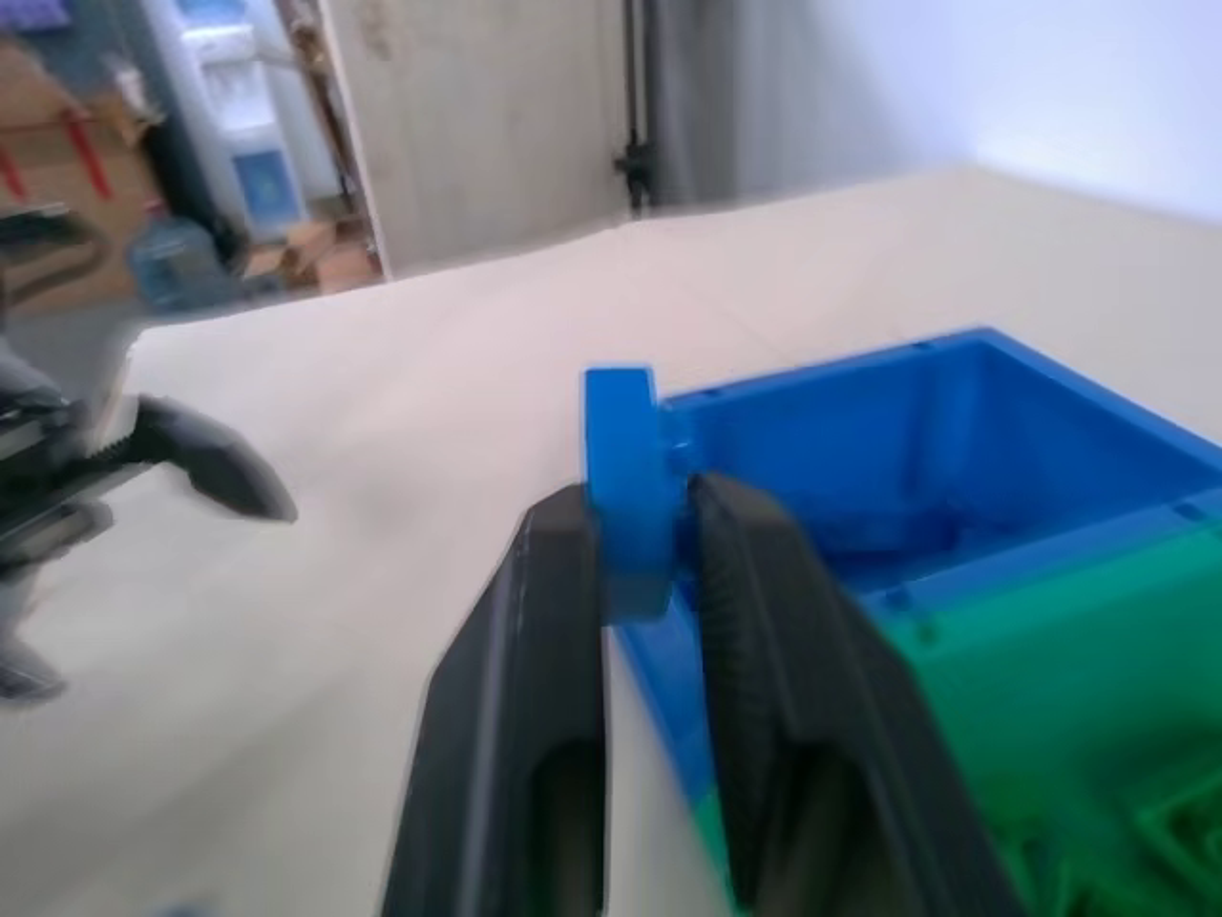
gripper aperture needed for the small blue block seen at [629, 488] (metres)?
About 0.012 metres
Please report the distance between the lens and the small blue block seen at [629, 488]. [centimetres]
About 9.5 centimetres
